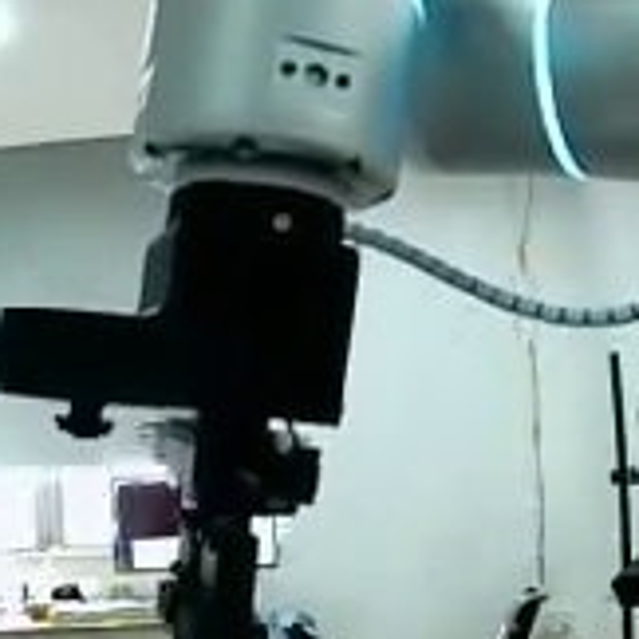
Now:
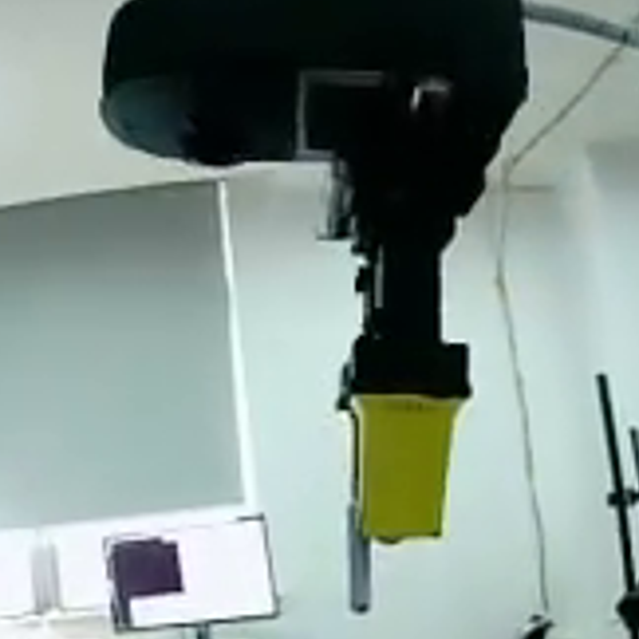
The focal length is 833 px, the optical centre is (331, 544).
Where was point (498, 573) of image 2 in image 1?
[496, 541]
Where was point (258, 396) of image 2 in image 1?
hidden
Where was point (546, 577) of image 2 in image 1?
[544, 548]
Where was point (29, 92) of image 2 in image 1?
[69, 34]
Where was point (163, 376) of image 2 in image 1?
hidden
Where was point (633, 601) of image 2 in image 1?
[627, 579]
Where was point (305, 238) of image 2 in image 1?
hidden
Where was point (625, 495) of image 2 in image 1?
[627, 473]
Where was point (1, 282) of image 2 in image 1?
[24, 219]
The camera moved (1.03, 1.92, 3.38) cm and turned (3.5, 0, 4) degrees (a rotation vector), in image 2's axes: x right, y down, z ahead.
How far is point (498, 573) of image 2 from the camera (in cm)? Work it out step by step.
In image 1: (496, 541)
Lens distortion: small
Corrected for the turn = (496, 541) rotated by (-3.5, 0, -4) degrees = (497, 580)
Parallax in y = 580 - 573 = 7 px, too small to triangulate
Estimated depth ~ 304.6 cm
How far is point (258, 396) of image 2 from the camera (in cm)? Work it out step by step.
In image 1: hidden, so can't triangulate
Estimated depth ~ 298.5 cm
